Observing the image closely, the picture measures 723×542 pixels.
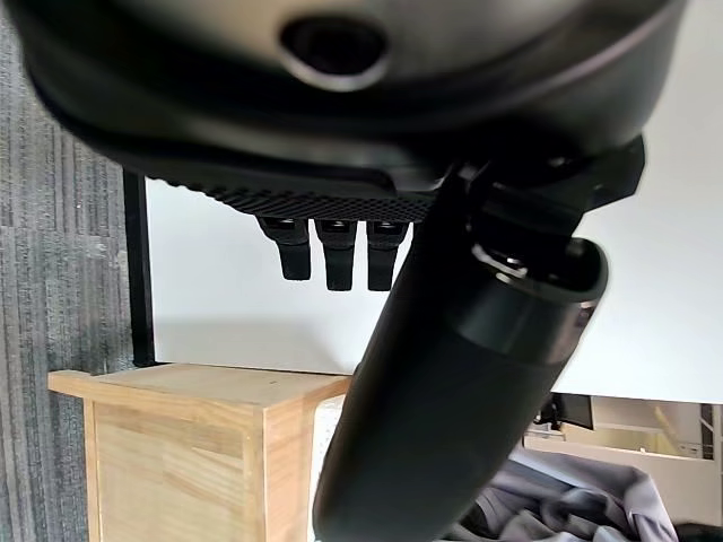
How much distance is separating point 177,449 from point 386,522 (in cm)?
34.9

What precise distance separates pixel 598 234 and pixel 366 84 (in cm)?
33.5

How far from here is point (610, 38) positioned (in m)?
0.040

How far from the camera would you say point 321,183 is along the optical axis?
0.229 ft

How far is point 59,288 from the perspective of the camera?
51.4 centimetres

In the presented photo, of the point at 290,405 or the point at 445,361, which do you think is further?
the point at 290,405

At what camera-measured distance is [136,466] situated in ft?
1.220

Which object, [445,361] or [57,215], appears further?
[57,215]

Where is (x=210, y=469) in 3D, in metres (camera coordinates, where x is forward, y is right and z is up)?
(0.323, -0.157, -0.174)

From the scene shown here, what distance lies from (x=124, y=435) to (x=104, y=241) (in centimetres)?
35.3

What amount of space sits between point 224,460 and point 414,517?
0.300 m

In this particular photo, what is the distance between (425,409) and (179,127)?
0.218 ft

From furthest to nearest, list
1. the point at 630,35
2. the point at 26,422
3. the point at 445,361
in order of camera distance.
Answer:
the point at 26,422, the point at 445,361, the point at 630,35

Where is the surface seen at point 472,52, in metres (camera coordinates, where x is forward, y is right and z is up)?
(0.045, 0.013, 0.031)

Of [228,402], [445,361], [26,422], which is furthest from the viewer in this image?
[26,422]

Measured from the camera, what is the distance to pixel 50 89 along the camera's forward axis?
0.152ft

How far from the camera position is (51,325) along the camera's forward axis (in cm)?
50.3

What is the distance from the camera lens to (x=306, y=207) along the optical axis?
84 millimetres

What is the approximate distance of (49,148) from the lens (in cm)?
50.7

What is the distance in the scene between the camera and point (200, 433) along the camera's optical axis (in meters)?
0.326

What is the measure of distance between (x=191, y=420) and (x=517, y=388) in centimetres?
35.4

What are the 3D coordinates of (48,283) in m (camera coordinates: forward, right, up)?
(0.503, -0.487, 0.000)
